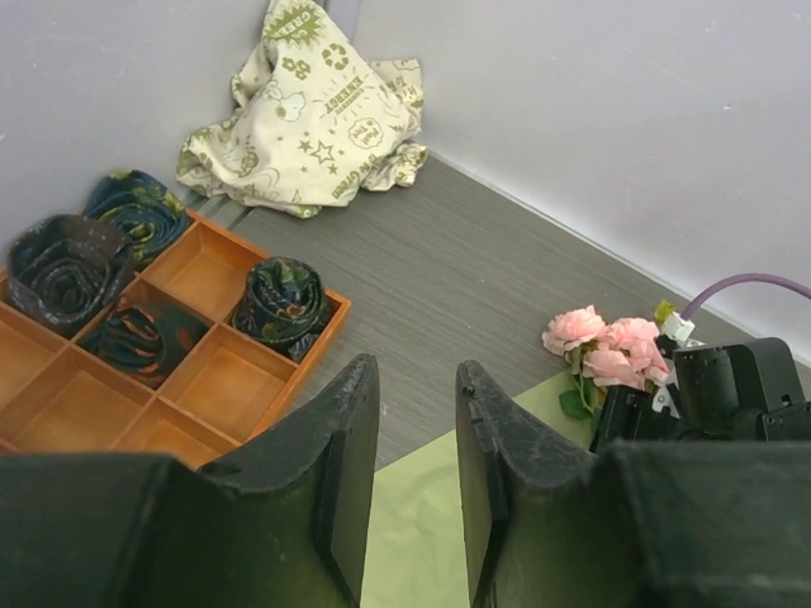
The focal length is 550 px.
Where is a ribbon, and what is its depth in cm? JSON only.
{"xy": [70, 256], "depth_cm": 47.4}
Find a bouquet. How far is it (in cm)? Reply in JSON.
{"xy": [611, 354], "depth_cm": 58.9}
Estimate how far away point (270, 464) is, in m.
0.079
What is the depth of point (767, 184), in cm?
62.7
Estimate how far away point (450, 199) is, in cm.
72.3
